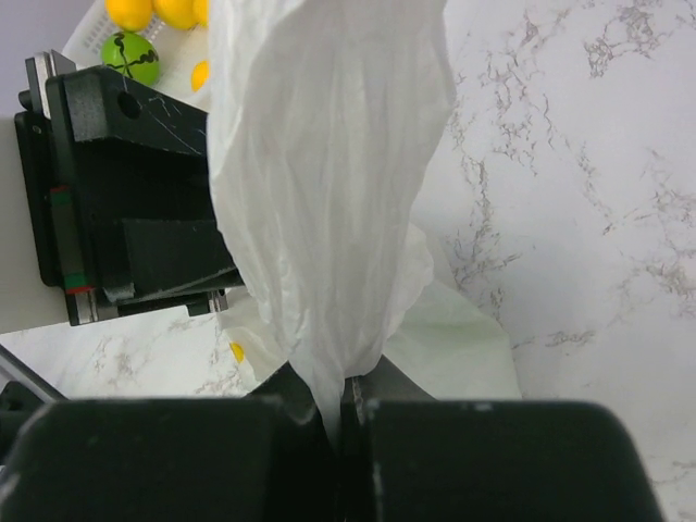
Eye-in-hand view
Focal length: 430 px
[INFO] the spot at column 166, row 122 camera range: 137 mm.
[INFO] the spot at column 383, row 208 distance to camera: 93 mm.
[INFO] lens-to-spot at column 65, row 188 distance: 120 mm.
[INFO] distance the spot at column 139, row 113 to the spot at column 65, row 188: 31 mm.
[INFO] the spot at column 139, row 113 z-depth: 127 mm.
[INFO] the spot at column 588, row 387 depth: 348 mm.
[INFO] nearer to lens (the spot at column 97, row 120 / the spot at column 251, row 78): The spot at column 251, row 78.
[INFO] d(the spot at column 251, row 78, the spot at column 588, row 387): 372 mm.
